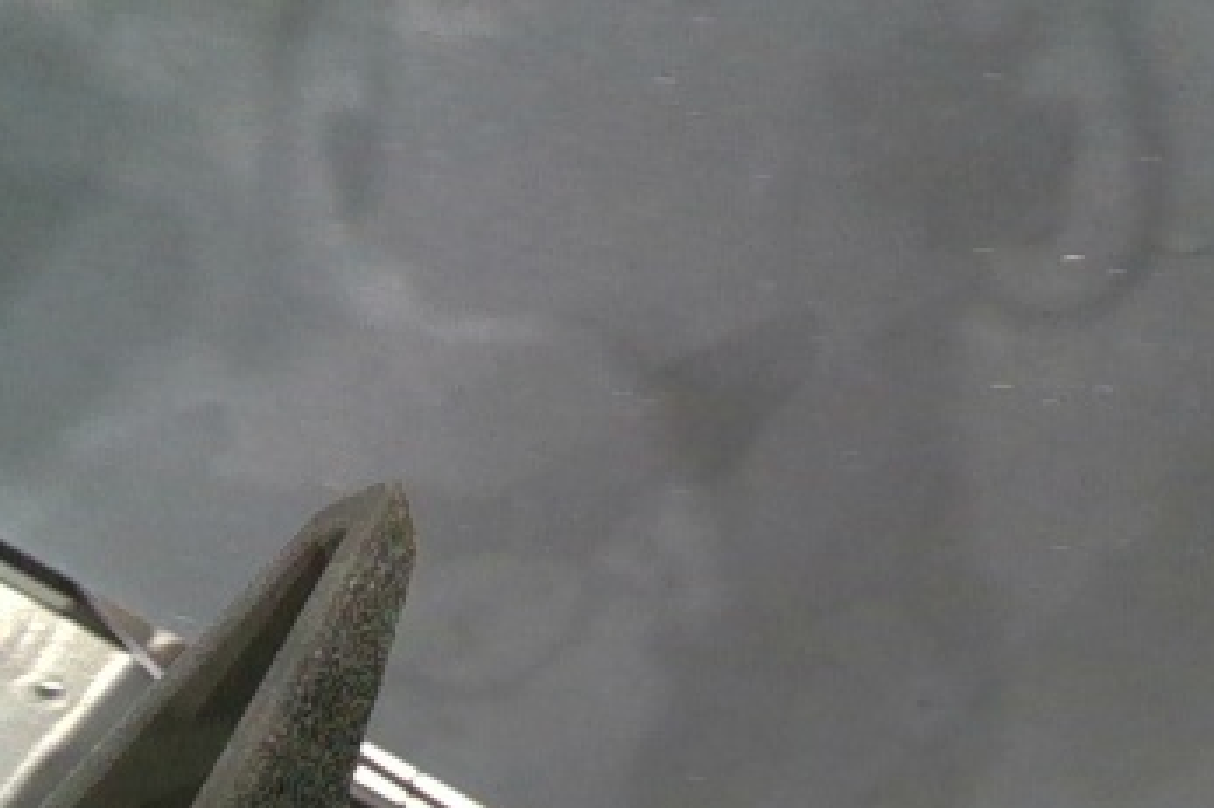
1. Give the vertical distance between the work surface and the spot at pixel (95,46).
0.0 inches.
